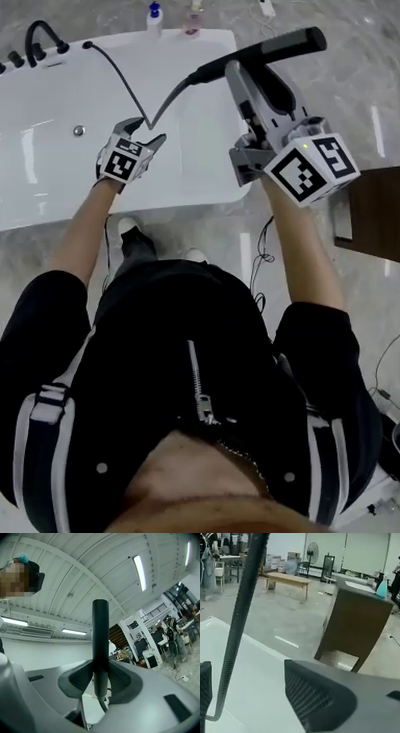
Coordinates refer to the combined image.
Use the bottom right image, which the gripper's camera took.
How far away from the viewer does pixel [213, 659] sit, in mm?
It's 509 millimetres away.
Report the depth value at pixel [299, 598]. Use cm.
That's 286.2 centimetres.
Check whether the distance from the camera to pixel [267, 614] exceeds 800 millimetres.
Yes
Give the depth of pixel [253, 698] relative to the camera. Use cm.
Approximately 48.1 centimetres.
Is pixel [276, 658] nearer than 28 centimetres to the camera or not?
No
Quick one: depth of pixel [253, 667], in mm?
Maybe 510 millimetres.
